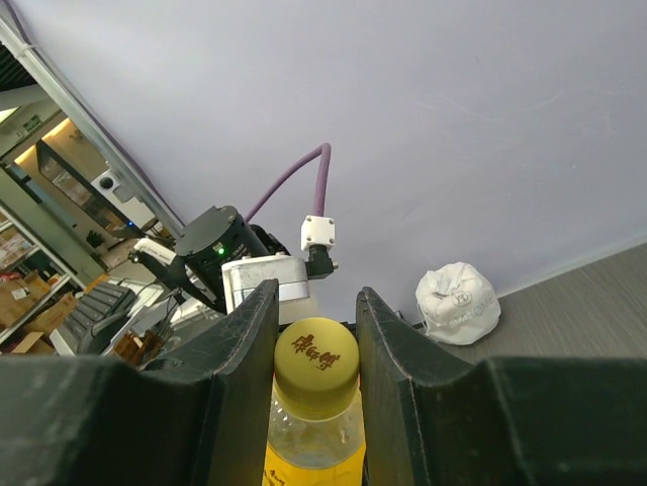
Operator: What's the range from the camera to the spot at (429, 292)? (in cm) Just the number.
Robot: 74.6
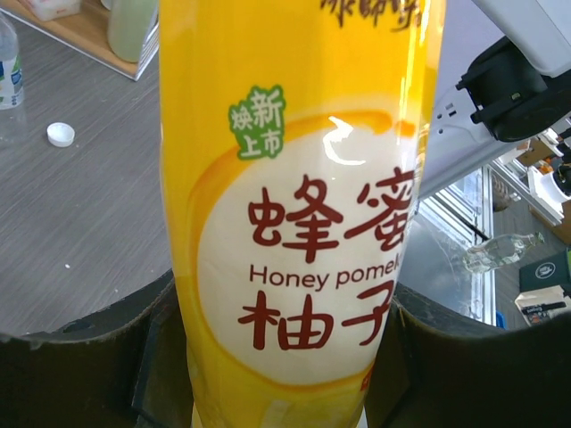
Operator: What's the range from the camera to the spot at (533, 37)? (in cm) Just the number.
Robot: 28.7
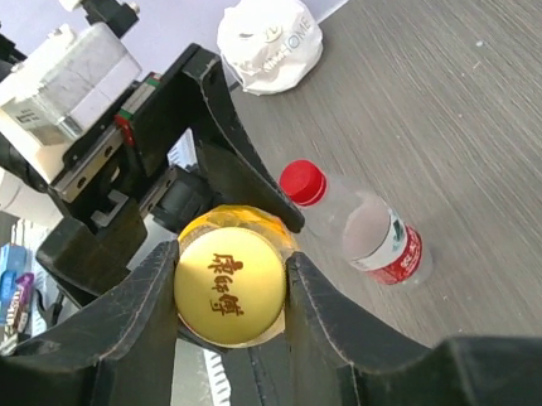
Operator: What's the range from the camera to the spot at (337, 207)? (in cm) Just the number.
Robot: 38.3
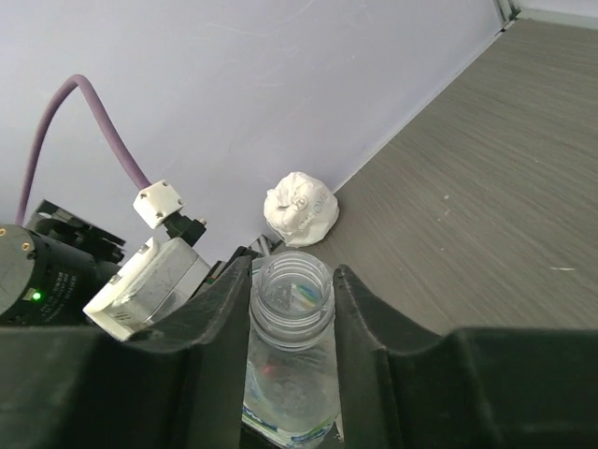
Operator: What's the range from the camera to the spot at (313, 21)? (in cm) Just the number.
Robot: 66.7
